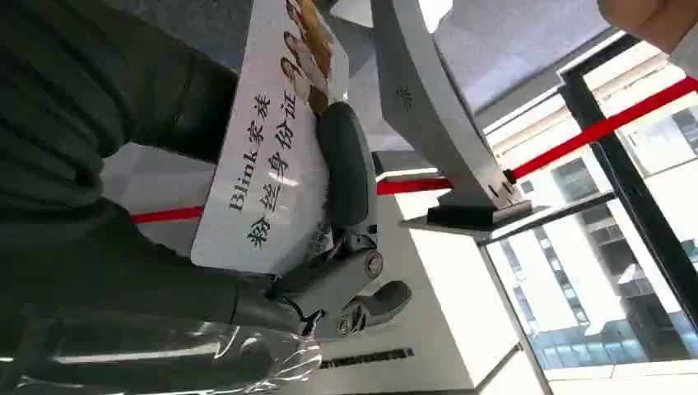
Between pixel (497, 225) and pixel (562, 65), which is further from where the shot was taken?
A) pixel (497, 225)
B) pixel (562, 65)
B
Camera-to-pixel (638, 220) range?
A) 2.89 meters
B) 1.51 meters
A
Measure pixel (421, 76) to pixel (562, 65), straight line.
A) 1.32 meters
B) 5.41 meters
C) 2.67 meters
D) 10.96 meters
C
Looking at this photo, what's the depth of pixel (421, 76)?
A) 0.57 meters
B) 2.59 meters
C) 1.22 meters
C
